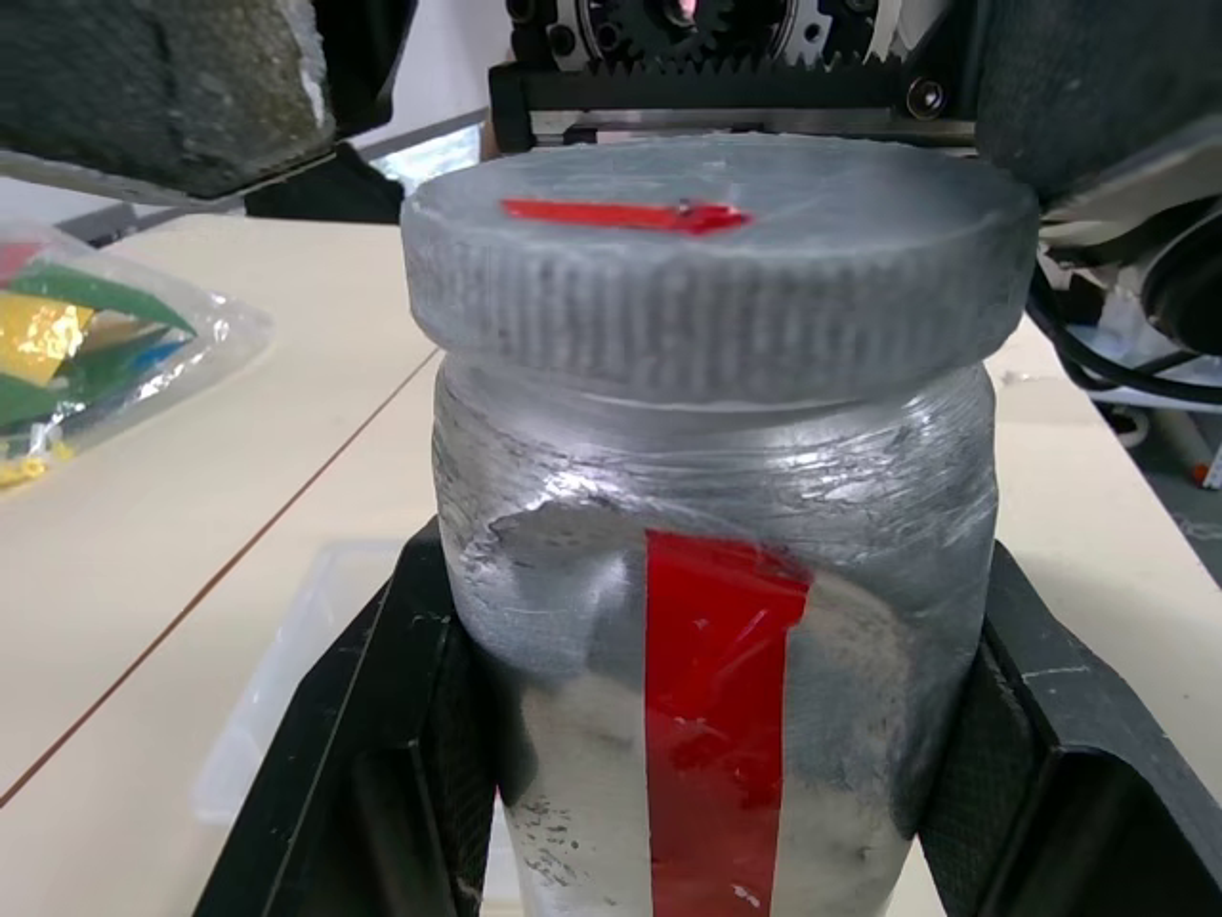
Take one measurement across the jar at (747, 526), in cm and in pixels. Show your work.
True span ≈ 4.6 cm
Edges: (442, 526), (991, 526)
Span in pixels = 991 - 442 = 549 px
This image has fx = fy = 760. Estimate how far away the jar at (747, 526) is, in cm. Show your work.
Depth = focal length * true span / span in pixels = 760 * 4.6 / 549 = 6.4 cm
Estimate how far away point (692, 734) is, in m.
0.062
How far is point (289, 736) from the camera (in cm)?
6.1
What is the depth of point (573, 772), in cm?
6.8
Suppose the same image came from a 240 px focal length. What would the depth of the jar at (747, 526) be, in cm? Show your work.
Depth = focal length * true span / span in pixels = 240 * 4.6 / 549 = 2.0 cm
